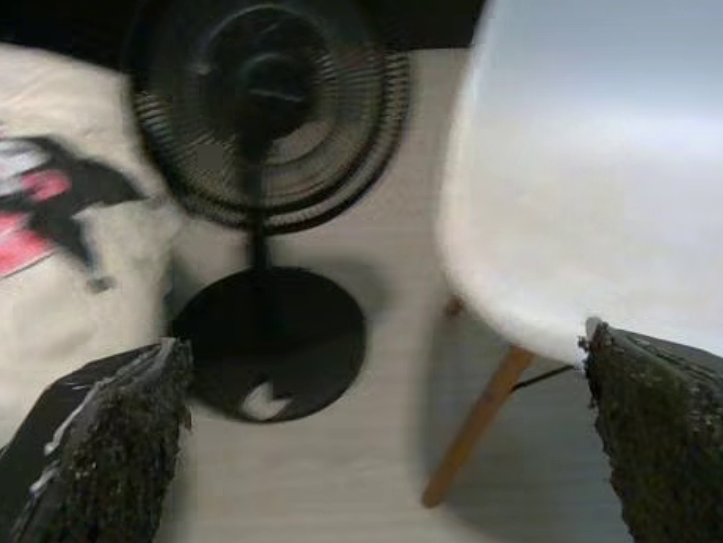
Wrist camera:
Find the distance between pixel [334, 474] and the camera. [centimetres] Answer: 89.9 cm
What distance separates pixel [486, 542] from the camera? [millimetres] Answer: 852 mm
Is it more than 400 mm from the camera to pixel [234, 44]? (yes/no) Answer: yes
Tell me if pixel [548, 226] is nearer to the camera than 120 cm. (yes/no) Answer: yes
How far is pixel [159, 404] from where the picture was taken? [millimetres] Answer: 93 mm
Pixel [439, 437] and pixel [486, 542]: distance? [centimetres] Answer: 16.0 cm
